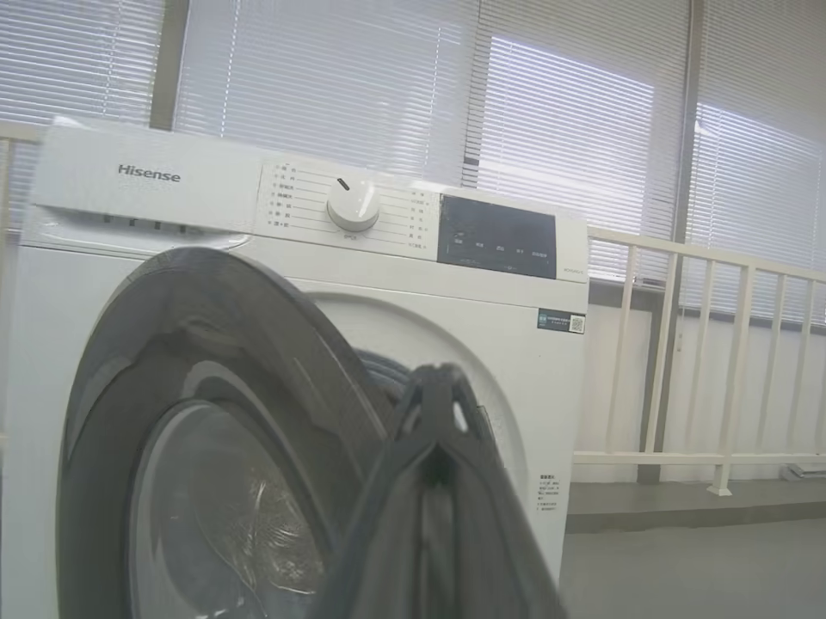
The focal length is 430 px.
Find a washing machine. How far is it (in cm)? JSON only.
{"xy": [343, 259], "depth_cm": 44.2}
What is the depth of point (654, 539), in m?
1.385
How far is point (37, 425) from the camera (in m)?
0.372
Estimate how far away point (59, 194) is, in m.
0.374
